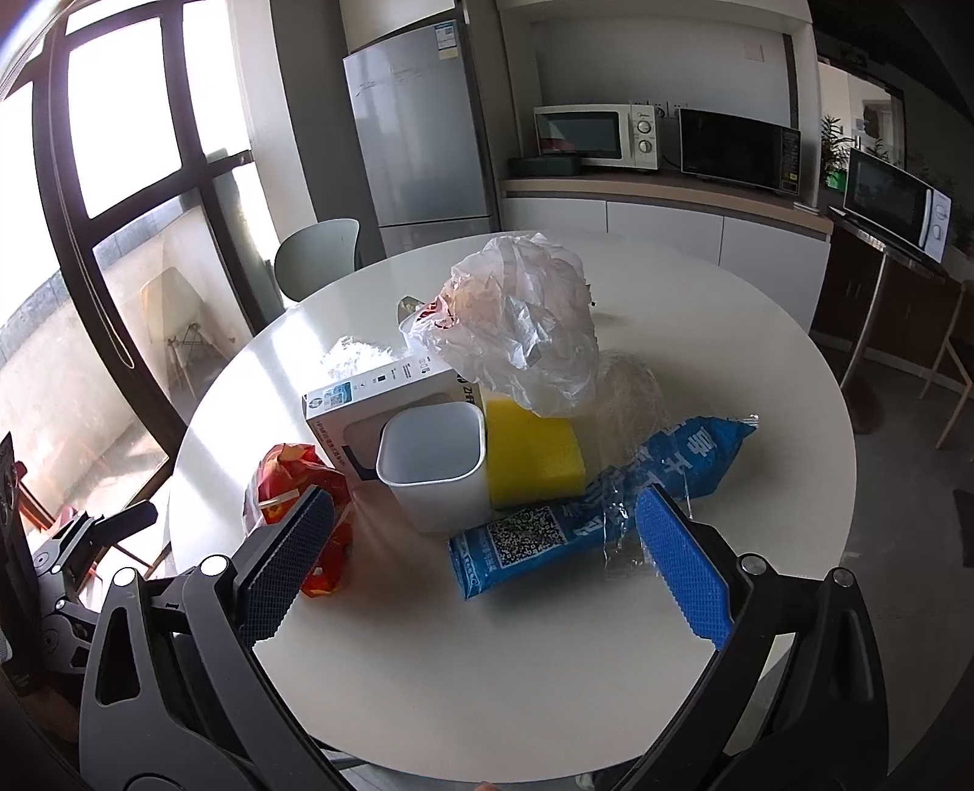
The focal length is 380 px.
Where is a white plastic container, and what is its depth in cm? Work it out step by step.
Position in the image: (431, 462)
Edges: (427, 406), (437, 532)
Size in the image = sqrt((437 - 427)^2 + (532 - 406)^2) = 126 px
Actual size: about 8.1 cm
Distance = focal length * actual size / size in the image = 380 * 8.1 / 126 = 24.4 cm
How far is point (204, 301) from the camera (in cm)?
172.9
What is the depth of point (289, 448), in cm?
20.6
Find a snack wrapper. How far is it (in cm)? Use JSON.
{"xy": [285, 473], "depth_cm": 19.0}
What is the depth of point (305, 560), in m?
0.087
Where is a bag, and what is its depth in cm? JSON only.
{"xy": [509, 319], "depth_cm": 22.1}
